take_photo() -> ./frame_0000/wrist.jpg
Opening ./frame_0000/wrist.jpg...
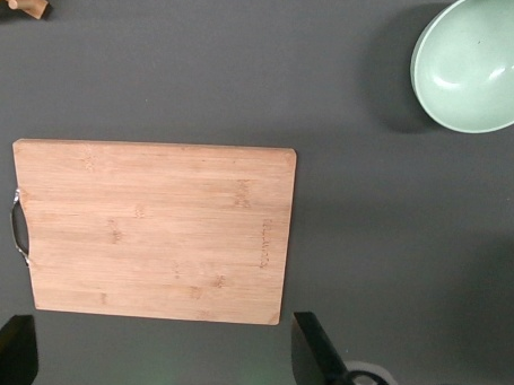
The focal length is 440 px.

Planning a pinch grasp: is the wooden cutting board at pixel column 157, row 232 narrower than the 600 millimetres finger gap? yep
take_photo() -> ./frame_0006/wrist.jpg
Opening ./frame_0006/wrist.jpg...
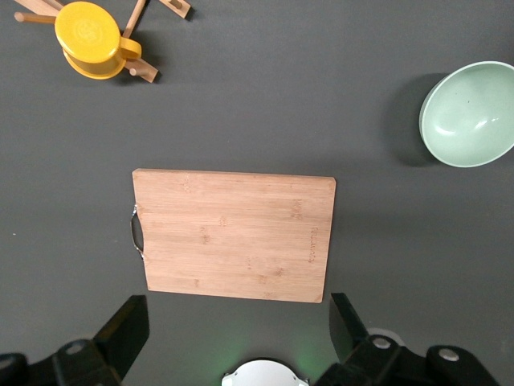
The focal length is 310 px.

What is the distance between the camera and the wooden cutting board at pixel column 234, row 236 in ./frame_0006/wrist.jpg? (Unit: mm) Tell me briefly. Roughly 537 millimetres from the viewpoint.
